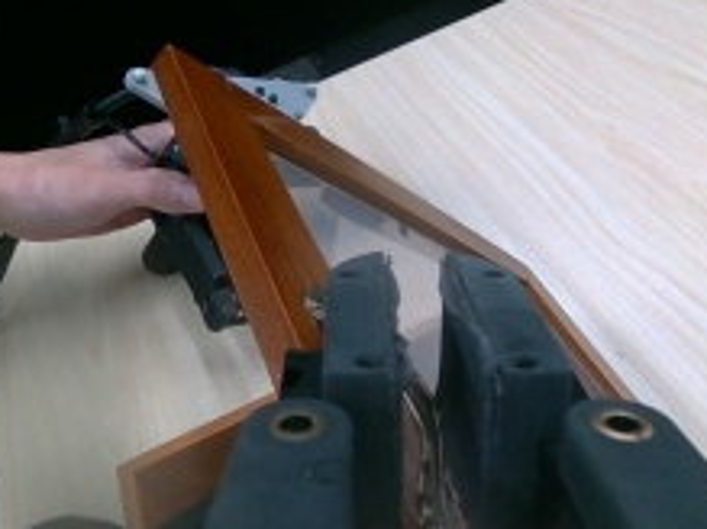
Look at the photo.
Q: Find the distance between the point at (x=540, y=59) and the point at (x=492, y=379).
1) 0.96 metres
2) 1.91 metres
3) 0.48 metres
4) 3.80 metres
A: 3) 0.48 metres
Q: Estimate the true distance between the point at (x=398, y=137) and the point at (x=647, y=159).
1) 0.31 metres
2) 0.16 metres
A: 2) 0.16 metres
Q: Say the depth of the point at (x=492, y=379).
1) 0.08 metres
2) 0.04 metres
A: 1) 0.08 metres
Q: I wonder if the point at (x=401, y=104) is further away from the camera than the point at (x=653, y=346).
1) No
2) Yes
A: 2) Yes
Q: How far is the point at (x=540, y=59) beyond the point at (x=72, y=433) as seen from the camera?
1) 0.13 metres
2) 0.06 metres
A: 1) 0.13 metres
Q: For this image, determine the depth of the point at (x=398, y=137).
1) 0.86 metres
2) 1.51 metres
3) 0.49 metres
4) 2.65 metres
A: 3) 0.49 metres
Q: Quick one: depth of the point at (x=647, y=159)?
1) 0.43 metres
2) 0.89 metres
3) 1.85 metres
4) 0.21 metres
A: 1) 0.43 metres
